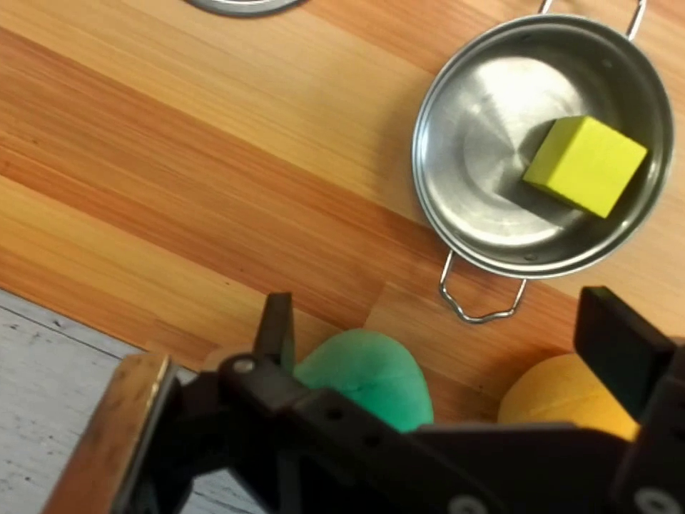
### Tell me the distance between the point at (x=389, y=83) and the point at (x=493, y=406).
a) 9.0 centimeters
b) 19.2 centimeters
b) 19.2 centimeters

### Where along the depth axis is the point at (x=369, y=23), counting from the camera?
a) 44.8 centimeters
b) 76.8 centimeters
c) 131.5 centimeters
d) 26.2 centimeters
d) 26.2 centimeters

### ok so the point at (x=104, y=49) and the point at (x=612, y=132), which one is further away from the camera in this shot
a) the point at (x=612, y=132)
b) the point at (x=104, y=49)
b) the point at (x=104, y=49)

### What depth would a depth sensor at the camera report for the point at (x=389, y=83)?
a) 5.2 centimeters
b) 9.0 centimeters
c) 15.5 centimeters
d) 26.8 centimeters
d) 26.8 centimeters

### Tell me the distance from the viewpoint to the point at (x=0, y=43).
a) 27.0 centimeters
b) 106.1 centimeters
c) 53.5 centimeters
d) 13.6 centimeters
a) 27.0 centimeters

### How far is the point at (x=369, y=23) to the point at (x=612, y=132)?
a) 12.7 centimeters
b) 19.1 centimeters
a) 12.7 centimeters

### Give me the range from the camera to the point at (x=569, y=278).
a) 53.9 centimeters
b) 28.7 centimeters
b) 28.7 centimeters

